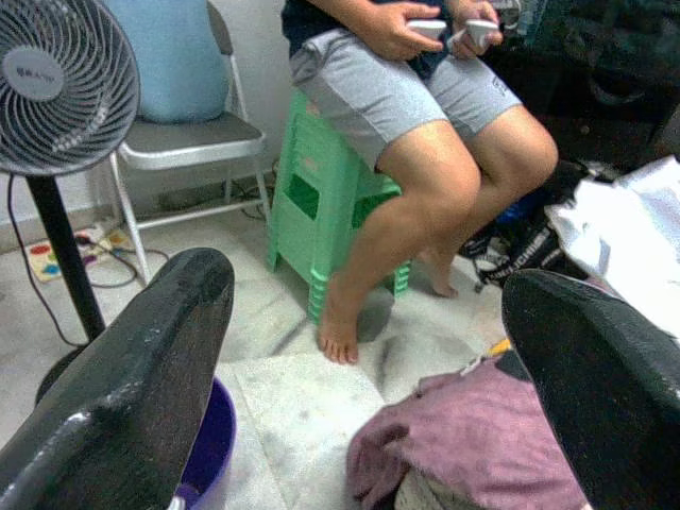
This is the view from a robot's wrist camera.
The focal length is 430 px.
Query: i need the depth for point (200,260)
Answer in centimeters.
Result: 8.8
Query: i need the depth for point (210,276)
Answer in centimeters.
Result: 8.5
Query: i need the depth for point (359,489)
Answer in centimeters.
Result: 74.8
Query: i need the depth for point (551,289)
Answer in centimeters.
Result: 8.6
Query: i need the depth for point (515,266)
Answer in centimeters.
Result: 134.2
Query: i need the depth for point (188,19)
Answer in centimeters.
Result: 116.6
